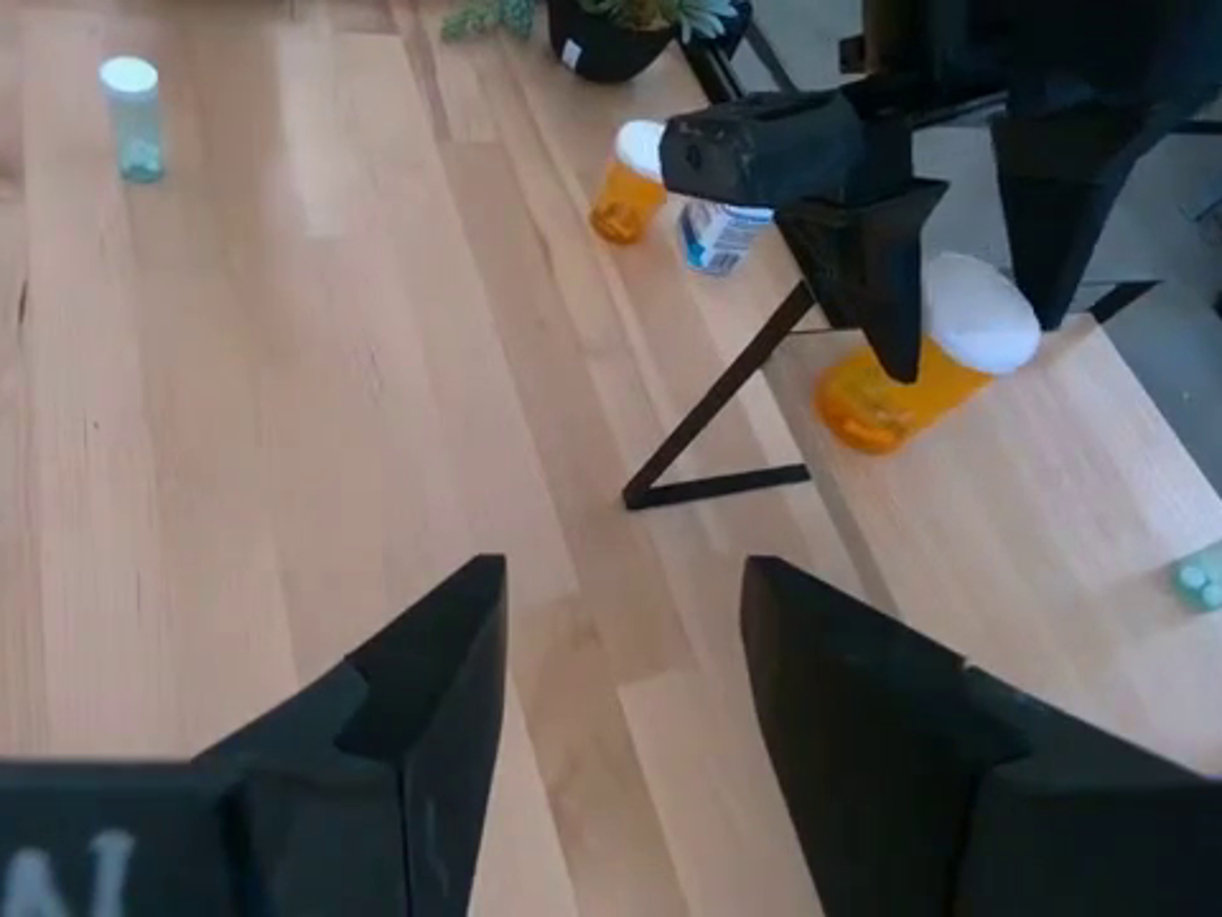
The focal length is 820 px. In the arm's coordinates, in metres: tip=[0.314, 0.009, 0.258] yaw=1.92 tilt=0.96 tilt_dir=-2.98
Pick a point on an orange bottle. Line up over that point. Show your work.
Orange bottle: pixel (907, 390)
Spot straight below the gripper: (398, 853)
Gap right in the picture: about 0.146 m
Gap up in the picture: about 0.131 m
Picture right, in the arm's axes = (cos(yaw), sin(yaw)) = (cos(1.92), sin(1.92)) = (-0.342, 0.940)
Picture up, in the arm's axes = (-sin(yaw), cos(yaw)) = (-0.940, -0.342)
Move = gap right * picture right + gap up * picture up = 0.146 * (-0.342, 0.940) + 0.131 * (-0.940, -0.342) = (-0.173, 0.092) m
Target = tip + move = (0.314, 0.009) + (-0.173, 0.092) = (0.141, 0.101) m
Distance to move = sqrt((-0.173)^2 + 0.092^2) = 0.196 m
Already lined up (within 0.02 m)? 0.196 >= 0.02, so no
